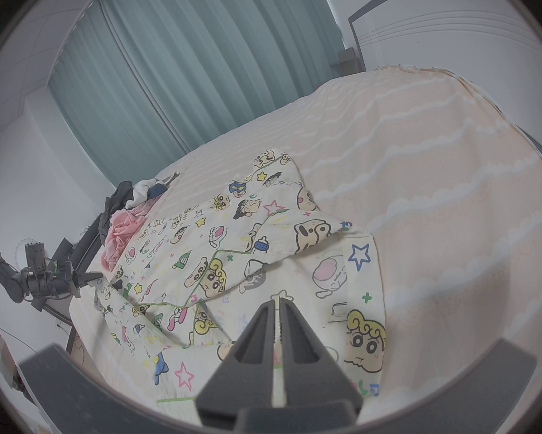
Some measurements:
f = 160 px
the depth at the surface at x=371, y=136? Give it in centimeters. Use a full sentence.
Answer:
From the lens, the surface at x=371, y=136 is about 21.3 cm away.
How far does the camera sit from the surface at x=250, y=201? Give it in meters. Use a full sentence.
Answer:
Along the camera's viewing axis, the surface at x=250, y=201 is 0.282 m out.
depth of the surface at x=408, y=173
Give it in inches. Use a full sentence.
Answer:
The range from the camera to the surface at x=408, y=173 is 5.7 in.
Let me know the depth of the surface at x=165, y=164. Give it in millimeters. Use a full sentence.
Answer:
The camera is separated from the surface at x=165, y=164 by 1655 mm.
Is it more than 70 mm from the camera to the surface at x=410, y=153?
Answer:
Yes
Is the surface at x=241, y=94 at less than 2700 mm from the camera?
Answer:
Yes
